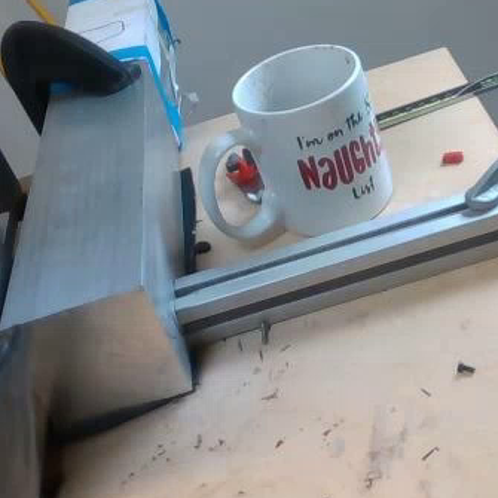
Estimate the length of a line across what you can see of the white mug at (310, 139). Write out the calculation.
Real size ~ 11.2 cm
Edges: (199, 171), (375, 122)
Size in the image = sqrt((375 - 199)**2 + (171 - 122)**2) = 183 px
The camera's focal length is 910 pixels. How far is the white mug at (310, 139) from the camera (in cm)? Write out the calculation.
Depth = focal length * real size / size in the image = 910 * 11.2 / 183 = 55.7 cm
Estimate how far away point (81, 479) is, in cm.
46.9
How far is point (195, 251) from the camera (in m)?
0.597
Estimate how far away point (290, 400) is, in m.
0.472
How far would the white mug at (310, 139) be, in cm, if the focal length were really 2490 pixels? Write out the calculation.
Depth = focal length * real size / size in the image = 2490 * 11.2 / 183 = 152.4 cm
